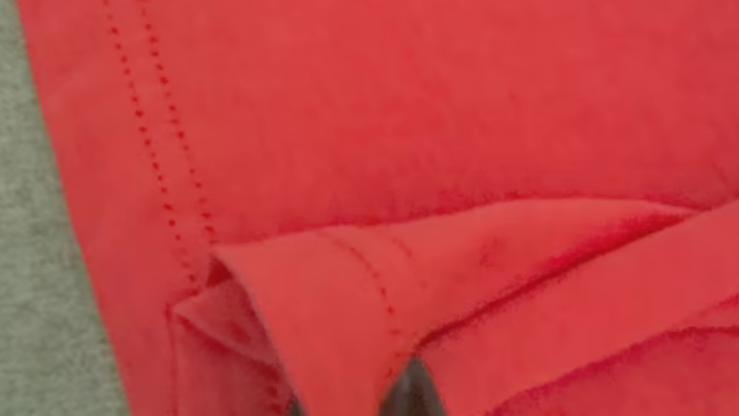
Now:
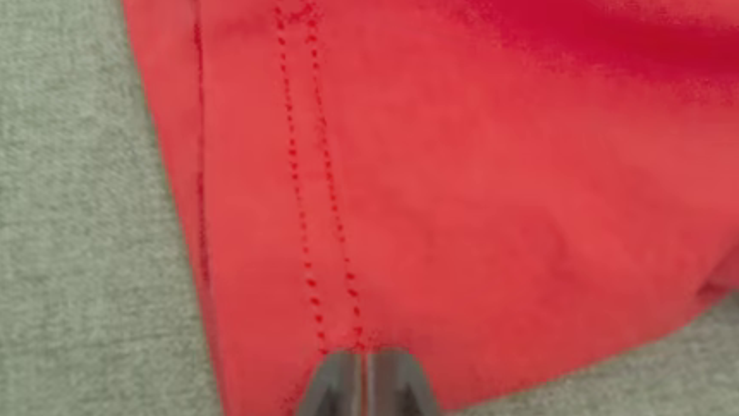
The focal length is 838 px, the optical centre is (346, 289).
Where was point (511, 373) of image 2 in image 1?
out of view
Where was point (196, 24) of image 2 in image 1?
[140, 171]
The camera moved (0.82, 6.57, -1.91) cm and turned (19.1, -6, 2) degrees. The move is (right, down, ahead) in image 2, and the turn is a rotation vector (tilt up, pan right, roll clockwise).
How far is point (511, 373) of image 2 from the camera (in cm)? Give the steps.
Same point in image 1: out of view, so can't triangulate
Depth by eye ≈ 11.1 cm
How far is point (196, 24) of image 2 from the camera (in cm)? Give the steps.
Same point in image 1: (140, 171)
Lens distortion: small
Without the rotation = (140, 171) rotated by (-19.1, 6, -2) degrees = (231, 459)
Shift in y = 459 - 24 = 435 px
Pixels from centre = 459 - 289 = 170 px
Depth = (focal length · move down - pixels from centre · move ahead) / shift = (838 · 6.57 - 170 · (-1.91)) / 435 = (5505.66 - (-324.7)) / 435 = 5830.36 / 435 = 13.4 cm
